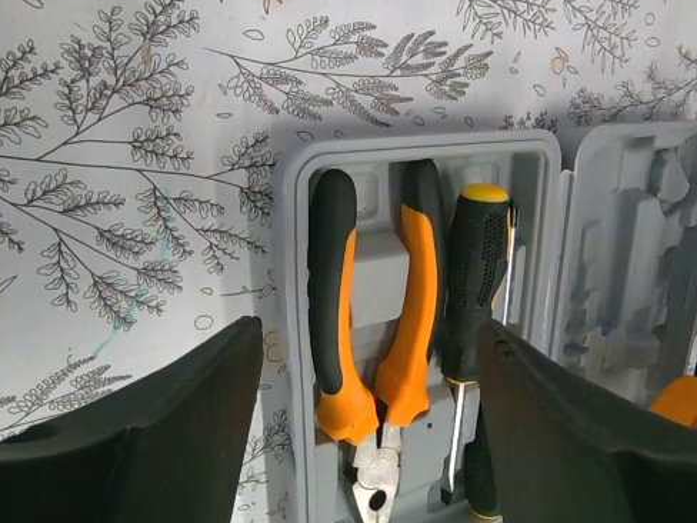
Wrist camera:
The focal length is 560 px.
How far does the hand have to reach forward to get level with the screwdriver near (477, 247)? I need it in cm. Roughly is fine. 5 cm
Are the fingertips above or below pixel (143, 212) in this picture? Below
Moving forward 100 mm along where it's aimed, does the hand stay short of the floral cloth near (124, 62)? Nope
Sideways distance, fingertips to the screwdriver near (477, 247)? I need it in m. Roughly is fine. 0.04 m to the right
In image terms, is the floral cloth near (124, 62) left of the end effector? Yep
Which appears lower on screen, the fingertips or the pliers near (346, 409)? The pliers near (346, 409)
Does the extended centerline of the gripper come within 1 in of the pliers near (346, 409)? Nope
